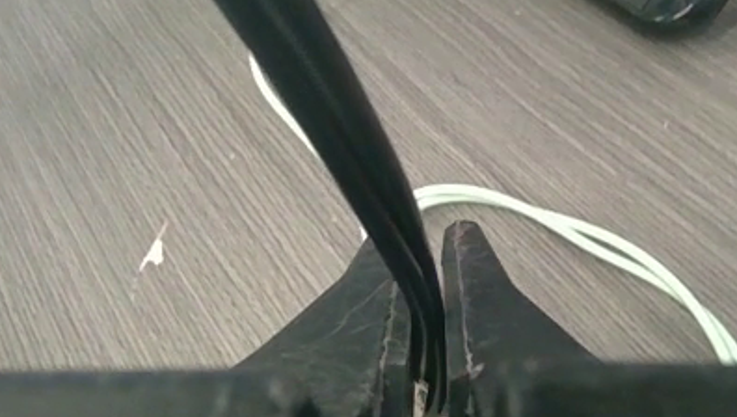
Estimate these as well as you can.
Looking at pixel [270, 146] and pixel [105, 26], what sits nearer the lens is pixel [270, 146].
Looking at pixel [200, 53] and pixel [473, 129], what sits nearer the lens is pixel [473, 129].
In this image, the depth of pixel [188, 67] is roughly 41 cm.
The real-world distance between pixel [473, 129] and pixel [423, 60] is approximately 5 cm.
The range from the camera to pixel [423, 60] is 36 cm.
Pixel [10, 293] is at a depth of 37 cm.
